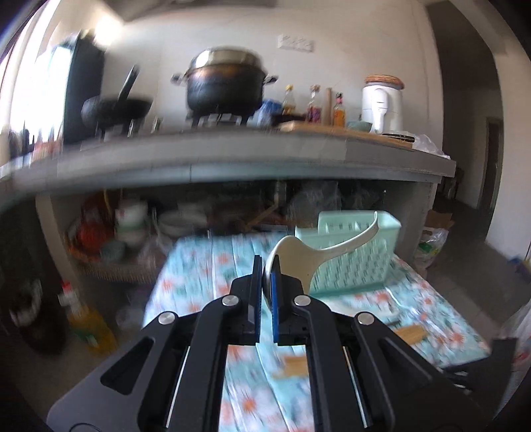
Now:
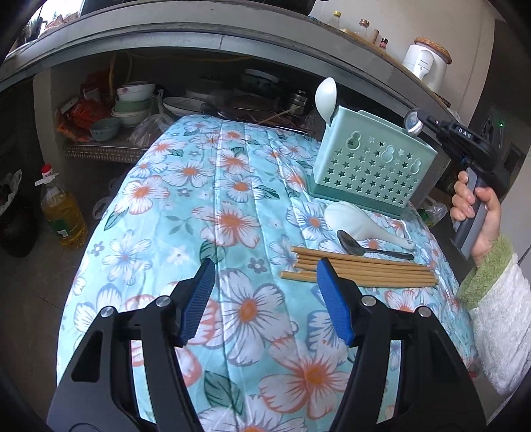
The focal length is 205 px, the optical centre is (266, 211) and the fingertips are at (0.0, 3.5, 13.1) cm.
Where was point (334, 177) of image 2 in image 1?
[311, 285]
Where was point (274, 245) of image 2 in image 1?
[266, 356]
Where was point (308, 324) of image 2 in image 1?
[293, 407]
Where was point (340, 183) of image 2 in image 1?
[318, 287]
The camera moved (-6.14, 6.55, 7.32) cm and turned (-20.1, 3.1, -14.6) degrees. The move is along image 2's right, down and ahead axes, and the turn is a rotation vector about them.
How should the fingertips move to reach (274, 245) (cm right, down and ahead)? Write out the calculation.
Same point in image 1: (266, 356)
Lens distortion: too large to triangulate
Depth by eye ≈ 20.7 cm
Right of the camera = (x − centre x) × depth / focal length = (274 − 266) × 20.7 / 205 = 0.8 cm
Down from the camera = (y − centre y) × depth / focal length = (245 − 211) × 20.7 / 205 = 3.4 cm
From the fingertips = (right, down, depth) − fingertips = (0.8, 3.4, 20.7) − (0.0, 3.5, 13.1) = (0.8, -0.1, 7.6) cm
Between the fingers? no
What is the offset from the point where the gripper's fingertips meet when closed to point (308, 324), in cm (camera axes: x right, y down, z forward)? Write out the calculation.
Same point in image 1: (293, 407)
Lens distortion: too large to triangulate
Depth by eye ≈ 14.2 cm
Right of the camera ≈ 3.3 cm
Down from the camera ≈ 8.9 cm
From the fingertips = (right, down, depth) − fingertips = (3.3, 8.9, 14.2) − (0.0, 3.5, 13.1) = (3.3, 5.4, 1.1) cm
Between the fingers? no
